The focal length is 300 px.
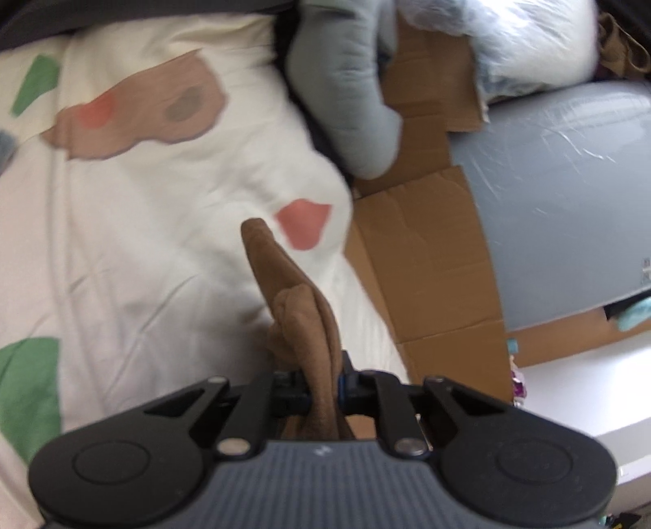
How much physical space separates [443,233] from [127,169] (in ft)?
1.521

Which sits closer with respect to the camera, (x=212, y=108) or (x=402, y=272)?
(x=212, y=108)

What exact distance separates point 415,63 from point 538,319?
51.8 centimetres

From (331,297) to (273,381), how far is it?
0.258 metres

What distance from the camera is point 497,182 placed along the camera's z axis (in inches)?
16.33

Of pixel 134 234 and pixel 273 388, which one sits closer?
pixel 273 388

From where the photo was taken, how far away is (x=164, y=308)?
6.84 inches

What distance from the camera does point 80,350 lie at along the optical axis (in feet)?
0.402

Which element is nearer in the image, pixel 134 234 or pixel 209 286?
pixel 134 234

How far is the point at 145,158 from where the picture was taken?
6.80 inches

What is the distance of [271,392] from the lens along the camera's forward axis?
0.283 ft

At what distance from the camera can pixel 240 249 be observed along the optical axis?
226 mm

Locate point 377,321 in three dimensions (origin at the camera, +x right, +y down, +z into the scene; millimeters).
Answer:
(86, 57, 450)

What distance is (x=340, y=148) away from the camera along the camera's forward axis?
0.305 metres

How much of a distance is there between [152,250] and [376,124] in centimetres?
25.1

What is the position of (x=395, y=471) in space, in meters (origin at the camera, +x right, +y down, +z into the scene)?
(0.014, 0.036, 0.048)

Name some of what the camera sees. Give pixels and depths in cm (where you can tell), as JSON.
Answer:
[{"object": "grey plastic-wrapped panel", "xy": [570, 183]}, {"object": "patterned cream bedsheet", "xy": [142, 243], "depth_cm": 16.8}]

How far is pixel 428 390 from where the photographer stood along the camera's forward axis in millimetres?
85
